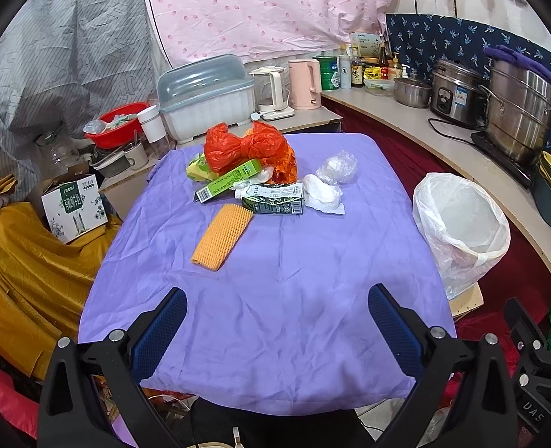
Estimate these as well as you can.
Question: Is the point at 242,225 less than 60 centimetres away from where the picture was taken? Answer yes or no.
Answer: Yes.

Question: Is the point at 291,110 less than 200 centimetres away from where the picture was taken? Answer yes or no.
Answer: Yes.

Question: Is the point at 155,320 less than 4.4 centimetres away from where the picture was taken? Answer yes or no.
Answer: No.

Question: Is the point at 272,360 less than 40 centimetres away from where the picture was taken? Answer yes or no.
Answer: Yes.

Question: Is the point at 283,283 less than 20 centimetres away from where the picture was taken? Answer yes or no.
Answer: No.

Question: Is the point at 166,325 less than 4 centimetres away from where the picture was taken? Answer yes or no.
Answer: No.

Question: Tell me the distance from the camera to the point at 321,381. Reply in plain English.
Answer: 22 centimetres from the camera.

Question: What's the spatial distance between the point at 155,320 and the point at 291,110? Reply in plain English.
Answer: Straight line: 96 centimetres.

